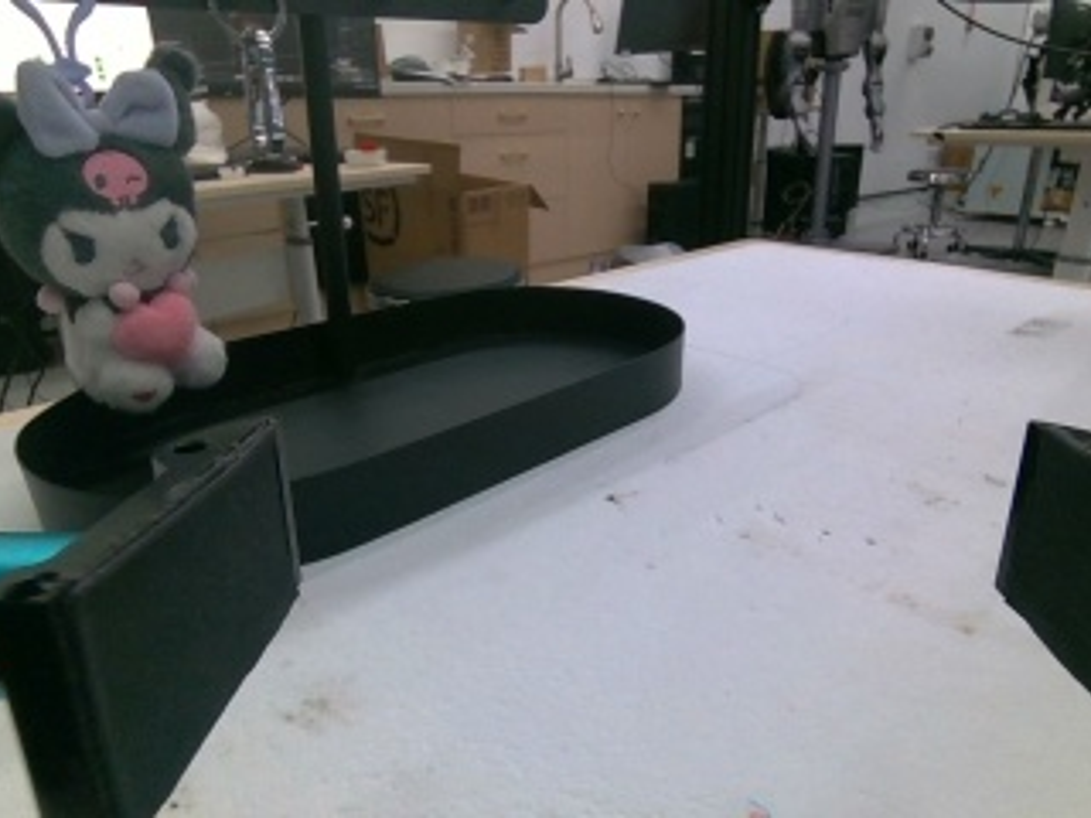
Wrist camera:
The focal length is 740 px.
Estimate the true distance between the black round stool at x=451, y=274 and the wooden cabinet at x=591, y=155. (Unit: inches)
Approximately 78.5 in
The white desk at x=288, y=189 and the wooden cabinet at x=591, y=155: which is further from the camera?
The wooden cabinet
